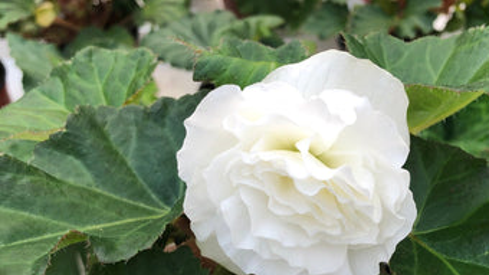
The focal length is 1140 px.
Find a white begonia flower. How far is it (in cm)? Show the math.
Pixel: (301, 174)
Endpoints: (203, 252), (404, 91)
Size in pixels = √((404 − 203)² + (252 − 91)²) = 258 px
True size ≈ 10.3 cm
Depth = focal length × true size ÷ size in pixels = 1140 × 10.3 ÷ 258 = 45.5 cm
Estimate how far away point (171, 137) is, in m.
0.537
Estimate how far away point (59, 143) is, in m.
0.516
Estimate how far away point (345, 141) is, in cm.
45.7
